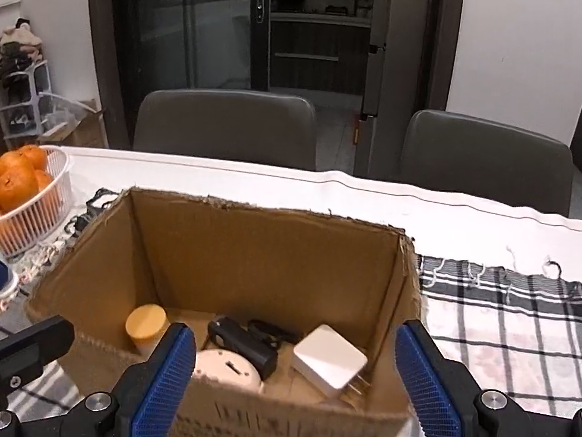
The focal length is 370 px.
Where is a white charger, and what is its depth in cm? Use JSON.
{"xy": [328, 361], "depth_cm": 29.4}
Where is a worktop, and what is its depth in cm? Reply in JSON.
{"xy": [496, 204], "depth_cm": 56.7}
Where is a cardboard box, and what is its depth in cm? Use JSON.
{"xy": [288, 424], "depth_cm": 16.1}
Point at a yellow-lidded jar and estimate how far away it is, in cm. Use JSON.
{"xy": [147, 323], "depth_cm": 29.9}
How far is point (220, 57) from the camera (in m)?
1.445
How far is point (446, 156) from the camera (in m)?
0.622
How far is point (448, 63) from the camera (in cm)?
115.1
